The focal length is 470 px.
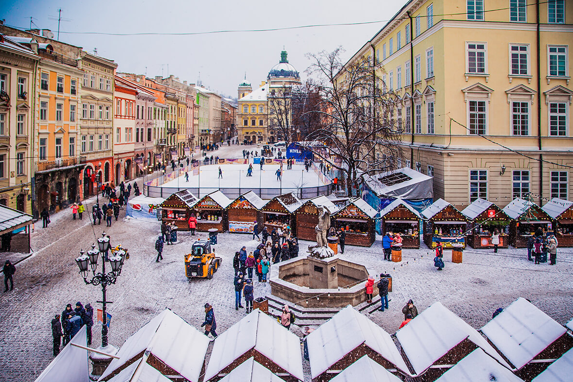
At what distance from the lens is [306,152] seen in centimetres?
5044

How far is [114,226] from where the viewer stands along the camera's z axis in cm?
2902

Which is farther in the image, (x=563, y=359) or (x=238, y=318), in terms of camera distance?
(x=238, y=318)

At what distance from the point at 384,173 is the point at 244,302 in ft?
66.6

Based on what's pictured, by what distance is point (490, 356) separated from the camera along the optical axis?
900cm

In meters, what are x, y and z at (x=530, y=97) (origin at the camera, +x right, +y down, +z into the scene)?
(14.22, -5.47, 27.45)

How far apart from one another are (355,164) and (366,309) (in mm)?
19679

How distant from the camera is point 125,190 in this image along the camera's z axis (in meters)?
38.7

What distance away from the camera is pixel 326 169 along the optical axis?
47401 millimetres

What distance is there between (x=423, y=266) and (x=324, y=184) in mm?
20518

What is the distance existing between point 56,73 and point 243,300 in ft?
85.8

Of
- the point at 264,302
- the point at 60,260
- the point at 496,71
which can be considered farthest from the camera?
the point at 496,71

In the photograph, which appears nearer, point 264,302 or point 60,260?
point 264,302

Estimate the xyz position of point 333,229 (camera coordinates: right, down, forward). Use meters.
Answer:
(2.40, 1.95, 23.99)

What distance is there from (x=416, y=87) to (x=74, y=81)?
26.0 metres

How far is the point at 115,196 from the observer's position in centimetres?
3403

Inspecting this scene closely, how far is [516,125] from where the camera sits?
2757 centimetres

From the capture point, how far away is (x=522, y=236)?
2319 centimetres

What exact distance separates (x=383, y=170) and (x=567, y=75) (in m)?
11.9

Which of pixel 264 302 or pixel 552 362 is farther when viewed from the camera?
pixel 264 302

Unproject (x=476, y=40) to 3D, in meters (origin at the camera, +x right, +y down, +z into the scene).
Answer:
(11.06, -8.76, 27.44)

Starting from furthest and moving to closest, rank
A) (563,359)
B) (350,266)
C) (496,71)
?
(496,71) > (350,266) > (563,359)

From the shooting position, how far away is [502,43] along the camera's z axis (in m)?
27.4
